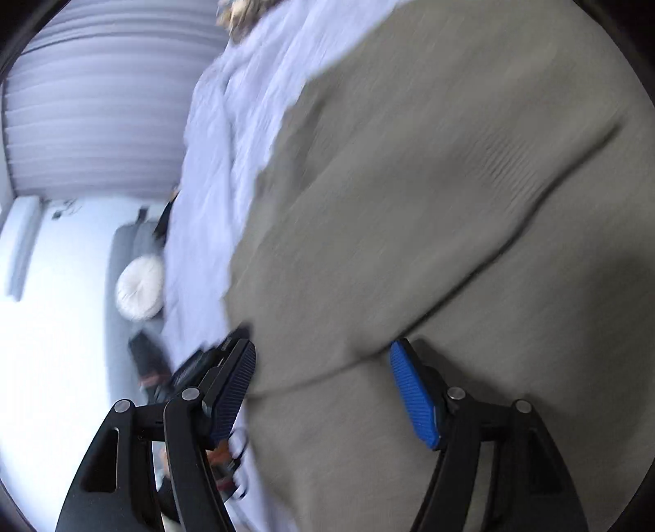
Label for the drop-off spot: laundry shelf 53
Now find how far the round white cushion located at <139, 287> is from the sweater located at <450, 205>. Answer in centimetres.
138.6 cm
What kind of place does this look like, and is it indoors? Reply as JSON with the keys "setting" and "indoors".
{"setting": "a room in a home", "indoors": true}
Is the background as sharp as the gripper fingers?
No, the background is noticeably blurrier than the gripper fingers.
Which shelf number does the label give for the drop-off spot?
Shelf 53
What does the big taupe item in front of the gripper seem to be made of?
It seems to be made of a soft knitted fabric.
